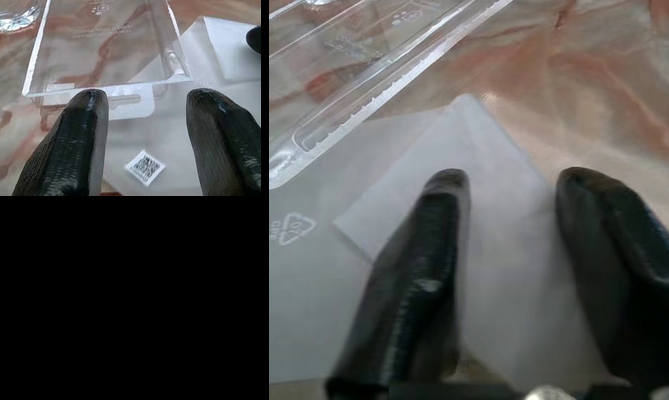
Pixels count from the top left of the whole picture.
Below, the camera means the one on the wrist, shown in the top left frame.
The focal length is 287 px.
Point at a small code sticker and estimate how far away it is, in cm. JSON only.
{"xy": [145, 167], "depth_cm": 14.8}
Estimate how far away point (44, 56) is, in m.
0.220
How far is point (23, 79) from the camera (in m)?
0.207
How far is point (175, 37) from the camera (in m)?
0.210
